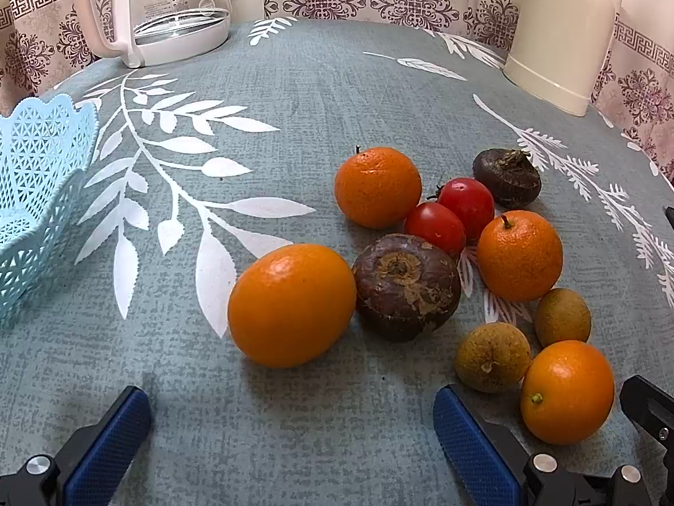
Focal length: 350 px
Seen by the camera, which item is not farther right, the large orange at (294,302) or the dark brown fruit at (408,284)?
The large orange

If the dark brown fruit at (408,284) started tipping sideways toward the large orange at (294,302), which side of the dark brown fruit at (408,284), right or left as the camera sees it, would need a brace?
Left

